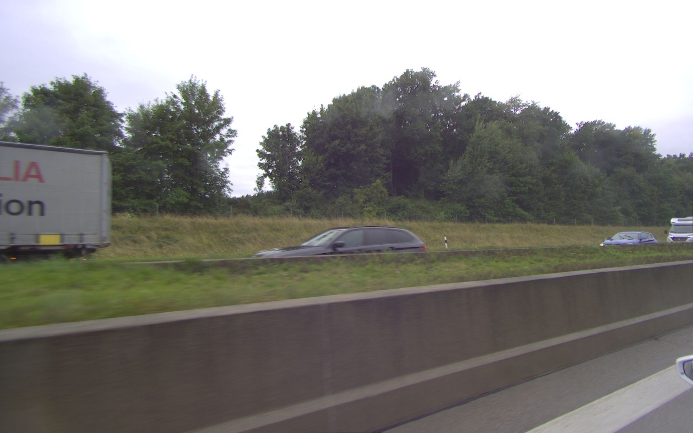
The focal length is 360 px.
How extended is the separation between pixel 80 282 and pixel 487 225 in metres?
42.6

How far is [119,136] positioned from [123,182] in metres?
27.2

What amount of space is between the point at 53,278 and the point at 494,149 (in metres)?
62.2

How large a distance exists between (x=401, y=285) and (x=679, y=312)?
505 cm

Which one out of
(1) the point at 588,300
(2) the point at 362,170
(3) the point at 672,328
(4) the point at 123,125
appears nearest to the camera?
(1) the point at 588,300

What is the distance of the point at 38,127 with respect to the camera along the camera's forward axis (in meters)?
28.7

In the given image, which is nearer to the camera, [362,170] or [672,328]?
[672,328]

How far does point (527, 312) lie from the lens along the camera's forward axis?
11.9ft

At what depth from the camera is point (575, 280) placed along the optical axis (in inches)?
162

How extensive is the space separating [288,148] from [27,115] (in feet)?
85.4

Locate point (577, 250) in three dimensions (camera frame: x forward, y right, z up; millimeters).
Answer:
(8394, 5396, -702)

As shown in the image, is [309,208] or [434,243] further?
[309,208]

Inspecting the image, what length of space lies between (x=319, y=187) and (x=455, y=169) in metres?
22.2

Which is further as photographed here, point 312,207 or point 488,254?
point 312,207

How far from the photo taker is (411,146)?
59.0 meters

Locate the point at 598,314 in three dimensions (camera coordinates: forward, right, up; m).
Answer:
(4.24, 2.98, -1.09)

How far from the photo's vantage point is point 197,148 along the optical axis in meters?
34.3

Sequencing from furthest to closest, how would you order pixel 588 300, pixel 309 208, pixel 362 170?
pixel 362 170
pixel 309 208
pixel 588 300

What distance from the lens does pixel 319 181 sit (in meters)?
47.5

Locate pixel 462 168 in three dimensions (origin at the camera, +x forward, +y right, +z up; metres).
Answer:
(55.83, 17.83, 7.68)

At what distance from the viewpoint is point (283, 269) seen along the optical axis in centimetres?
471

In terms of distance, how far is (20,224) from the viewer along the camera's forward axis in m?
10.9

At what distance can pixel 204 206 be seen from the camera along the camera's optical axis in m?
36.1
